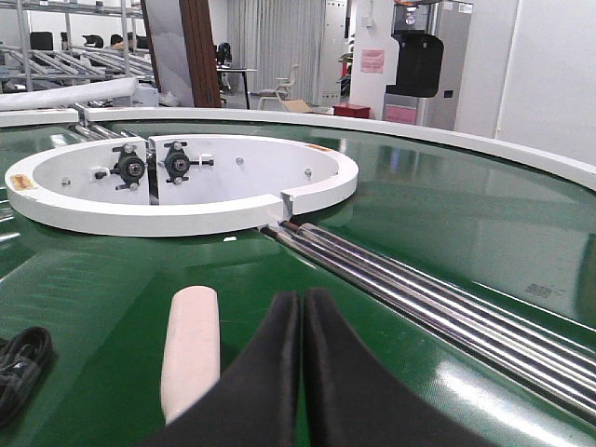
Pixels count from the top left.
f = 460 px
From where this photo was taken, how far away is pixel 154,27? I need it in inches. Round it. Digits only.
88
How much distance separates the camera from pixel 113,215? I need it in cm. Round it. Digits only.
62
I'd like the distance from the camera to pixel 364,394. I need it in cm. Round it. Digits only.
7
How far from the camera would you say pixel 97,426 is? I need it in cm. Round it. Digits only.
33
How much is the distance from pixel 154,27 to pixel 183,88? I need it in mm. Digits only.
356
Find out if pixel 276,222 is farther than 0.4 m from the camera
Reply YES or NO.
YES.
